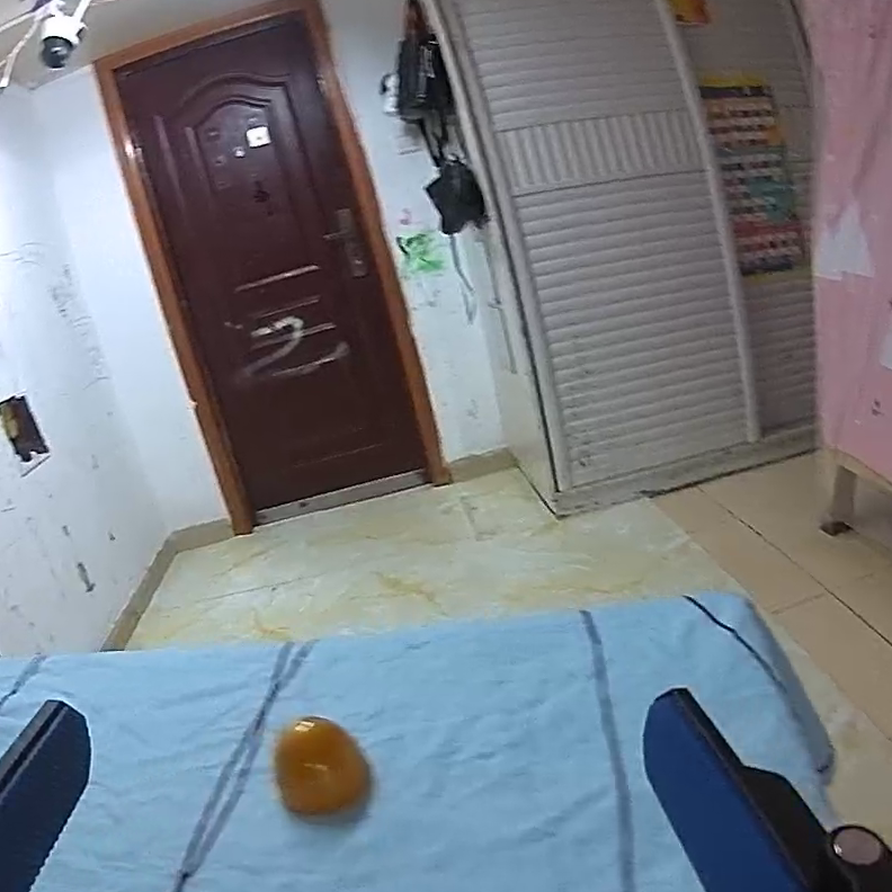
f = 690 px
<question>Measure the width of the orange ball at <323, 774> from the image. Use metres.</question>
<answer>About 0.036 m, judging by the image.</answer>
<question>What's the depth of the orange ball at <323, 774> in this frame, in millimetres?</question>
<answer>The camera is 266 mm from the orange ball at <323, 774>.</answer>
